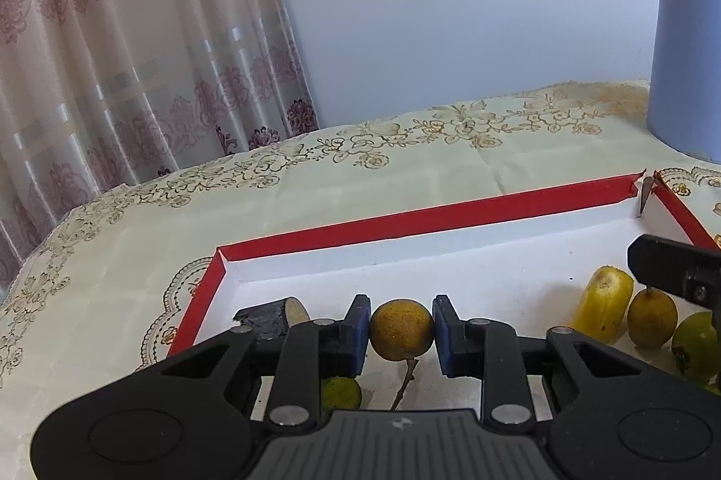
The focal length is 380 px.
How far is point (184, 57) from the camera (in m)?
0.766
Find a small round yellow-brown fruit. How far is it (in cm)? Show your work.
Location: (402, 327)
Edges: (401, 299), (401, 360)
Size in pixels = 360 - 299 = 61 px
Real size: about 2.2 cm
Distance from the camera = focal length * real size / size in pixels = 380 * 2.2 / 61 = 13.7 cm
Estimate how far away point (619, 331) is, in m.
0.168
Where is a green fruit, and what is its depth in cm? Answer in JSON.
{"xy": [694, 343], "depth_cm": 12.6}
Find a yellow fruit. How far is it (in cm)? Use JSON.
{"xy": [607, 293], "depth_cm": 15.7}
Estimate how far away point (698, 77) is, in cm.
26.5
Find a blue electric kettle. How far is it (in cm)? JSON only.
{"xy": [711, 97], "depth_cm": 26.3}
